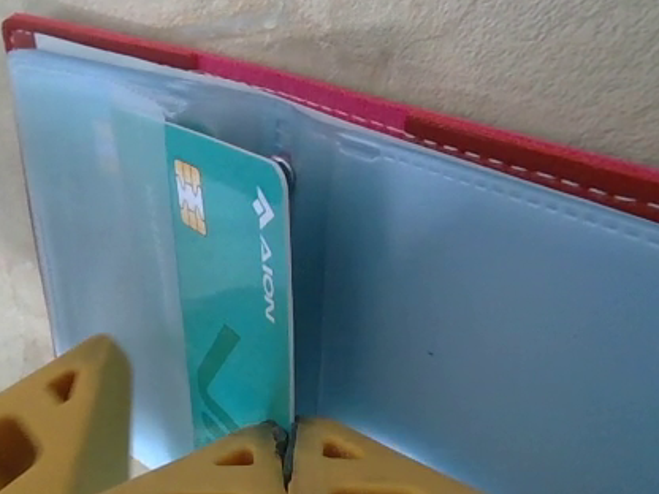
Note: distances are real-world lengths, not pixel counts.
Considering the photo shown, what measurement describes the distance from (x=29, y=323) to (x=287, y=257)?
0.151m

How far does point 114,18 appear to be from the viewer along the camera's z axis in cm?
11.9

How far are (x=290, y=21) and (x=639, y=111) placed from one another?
5.0cm

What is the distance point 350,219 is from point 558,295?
0.031 metres

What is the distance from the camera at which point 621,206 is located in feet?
0.239

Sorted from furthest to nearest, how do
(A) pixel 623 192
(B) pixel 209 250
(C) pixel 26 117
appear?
(C) pixel 26 117 > (B) pixel 209 250 > (A) pixel 623 192

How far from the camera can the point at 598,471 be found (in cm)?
8.6

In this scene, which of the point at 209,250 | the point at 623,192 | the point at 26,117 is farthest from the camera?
the point at 26,117

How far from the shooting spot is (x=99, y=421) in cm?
10.5

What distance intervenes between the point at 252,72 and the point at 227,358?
1.84 inches

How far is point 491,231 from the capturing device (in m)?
0.082

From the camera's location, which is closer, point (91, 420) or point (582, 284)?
point (582, 284)

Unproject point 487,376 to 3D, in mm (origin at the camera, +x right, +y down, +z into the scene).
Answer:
(22, 18, 91)

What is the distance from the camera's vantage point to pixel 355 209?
0.309 feet

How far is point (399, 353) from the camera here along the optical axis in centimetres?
9.9

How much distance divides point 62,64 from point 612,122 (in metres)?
0.098

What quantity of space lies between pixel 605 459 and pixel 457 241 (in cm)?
3.4

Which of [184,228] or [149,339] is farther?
[149,339]

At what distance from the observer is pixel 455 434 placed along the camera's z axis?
0.098m

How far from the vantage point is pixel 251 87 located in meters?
0.099

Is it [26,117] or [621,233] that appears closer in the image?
[621,233]

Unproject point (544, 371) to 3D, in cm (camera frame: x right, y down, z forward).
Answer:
(2.8, 1.6, 8.5)

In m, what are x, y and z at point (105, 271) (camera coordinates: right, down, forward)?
(-0.048, 0.005, 0.131)
